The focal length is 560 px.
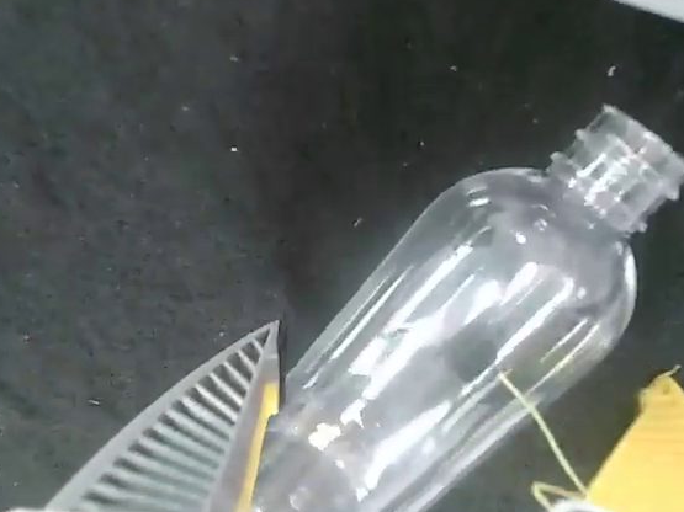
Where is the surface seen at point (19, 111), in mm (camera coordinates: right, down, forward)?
(-78, -35, 136)

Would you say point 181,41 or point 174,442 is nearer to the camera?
point 174,442

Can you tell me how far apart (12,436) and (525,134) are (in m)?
0.180

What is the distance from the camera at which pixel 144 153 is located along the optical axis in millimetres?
135

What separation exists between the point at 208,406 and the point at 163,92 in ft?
0.234

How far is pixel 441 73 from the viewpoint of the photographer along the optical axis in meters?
0.116

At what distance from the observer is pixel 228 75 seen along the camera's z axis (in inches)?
4.88

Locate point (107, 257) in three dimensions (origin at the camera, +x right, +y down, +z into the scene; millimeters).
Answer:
(-62, 1, 148)

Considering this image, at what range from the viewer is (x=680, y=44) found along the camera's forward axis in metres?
0.106

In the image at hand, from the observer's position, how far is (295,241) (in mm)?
137

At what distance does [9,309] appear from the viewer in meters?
0.161

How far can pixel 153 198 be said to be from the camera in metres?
0.139

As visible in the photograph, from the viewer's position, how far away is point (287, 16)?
0.117 metres

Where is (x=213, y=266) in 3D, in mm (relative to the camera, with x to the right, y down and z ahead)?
(-33, 3, 144)

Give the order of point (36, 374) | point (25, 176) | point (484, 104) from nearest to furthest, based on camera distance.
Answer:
point (484, 104) → point (25, 176) → point (36, 374)

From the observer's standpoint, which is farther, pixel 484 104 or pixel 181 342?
pixel 181 342

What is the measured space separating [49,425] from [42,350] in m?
0.029

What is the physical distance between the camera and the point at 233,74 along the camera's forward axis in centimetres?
12.4

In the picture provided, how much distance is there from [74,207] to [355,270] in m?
0.074

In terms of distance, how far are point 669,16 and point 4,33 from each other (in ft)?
0.462

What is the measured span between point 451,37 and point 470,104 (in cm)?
1.4

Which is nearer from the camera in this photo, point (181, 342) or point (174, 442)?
point (174, 442)

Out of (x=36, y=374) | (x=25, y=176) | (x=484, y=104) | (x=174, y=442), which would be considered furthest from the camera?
(x=36, y=374)
